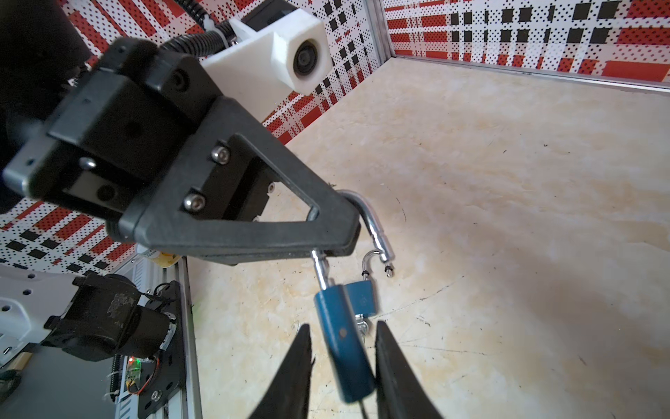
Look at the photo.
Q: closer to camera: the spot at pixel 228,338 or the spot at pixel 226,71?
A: spot at pixel 226,71
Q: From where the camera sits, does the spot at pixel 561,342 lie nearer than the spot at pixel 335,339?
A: no
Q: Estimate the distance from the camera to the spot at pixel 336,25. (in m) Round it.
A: 0.62
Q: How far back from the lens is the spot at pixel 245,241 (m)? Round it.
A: 0.09
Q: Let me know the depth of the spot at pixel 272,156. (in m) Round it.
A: 0.10
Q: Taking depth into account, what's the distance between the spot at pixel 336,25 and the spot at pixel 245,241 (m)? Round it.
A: 0.70
